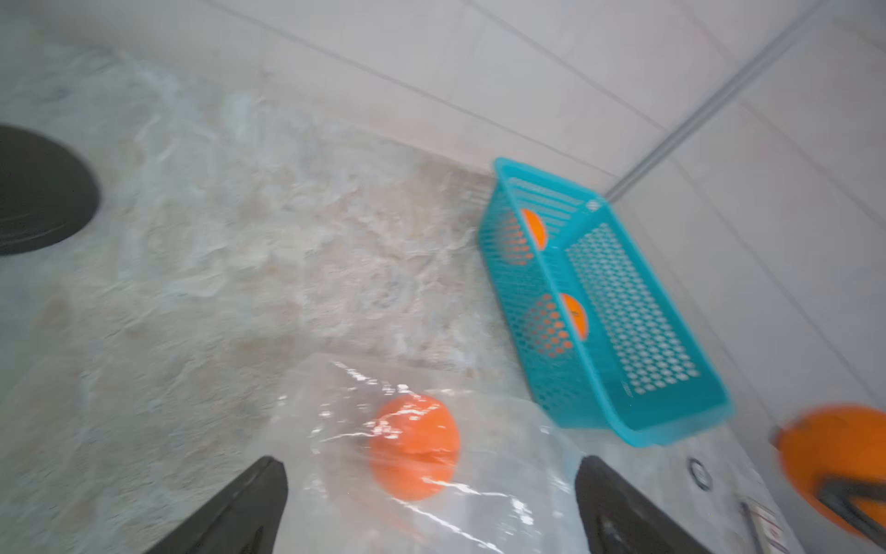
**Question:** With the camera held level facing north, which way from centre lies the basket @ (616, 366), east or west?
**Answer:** east

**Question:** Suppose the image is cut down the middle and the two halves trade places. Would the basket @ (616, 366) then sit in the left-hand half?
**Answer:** yes

